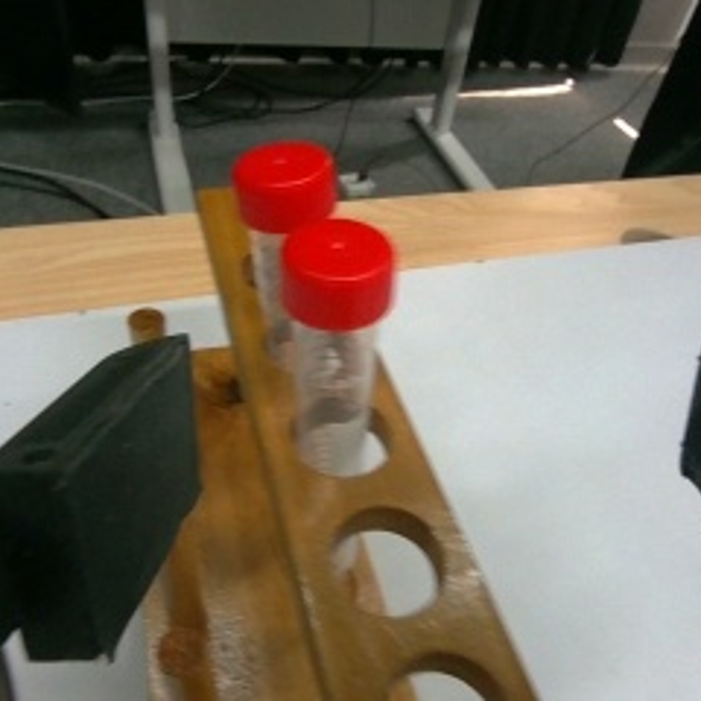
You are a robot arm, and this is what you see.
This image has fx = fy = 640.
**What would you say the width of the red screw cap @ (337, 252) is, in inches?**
0.7 in or so.

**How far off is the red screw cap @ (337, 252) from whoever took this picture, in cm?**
11.1 cm, roughly.

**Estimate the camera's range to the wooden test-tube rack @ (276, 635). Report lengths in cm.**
Estimated at 17.7 cm.

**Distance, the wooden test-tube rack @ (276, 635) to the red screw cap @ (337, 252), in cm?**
It's about 11.9 cm.

